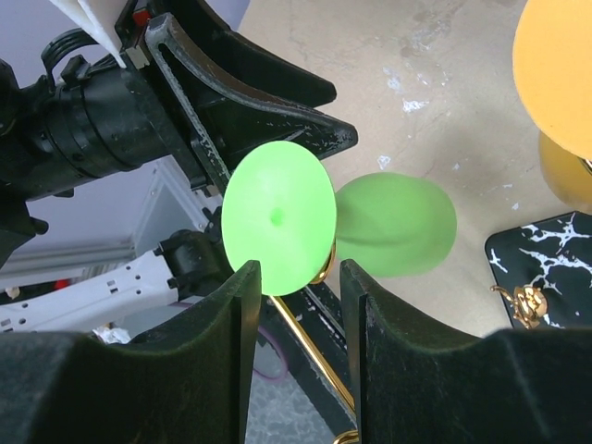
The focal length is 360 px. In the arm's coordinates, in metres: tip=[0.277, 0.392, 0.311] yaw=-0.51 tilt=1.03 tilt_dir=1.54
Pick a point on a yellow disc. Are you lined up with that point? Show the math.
Yellow disc: pixel (553, 32)
Spot straight below the gripper: (320, 261)
Offset right in the image ≈ 0.085 m
Offset up in the image ≈ 0.073 m
Image right, in the arm's axes = (cos(yaw), sin(yaw)) = (cos(-0.51), sin(-0.51)) = (0.873, -0.488)
Image up, in the arm's axes = (-sin(yaw), cos(yaw)) = (0.488, 0.873)
Move = offset right * image right + offset up * image up = 0.085 * (0.873, -0.488) + 0.073 * (0.488, 0.873) = (0.110, 0.022) m
Goal = tip + move = (0.277, 0.392) + (0.110, 0.022) = (0.387, 0.414) m
Distance to move = sqrt(0.110^2 + 0.022^2) = 0.112 m
Lined up (within 0.02 m)? 0.112 >= 0.02, so no
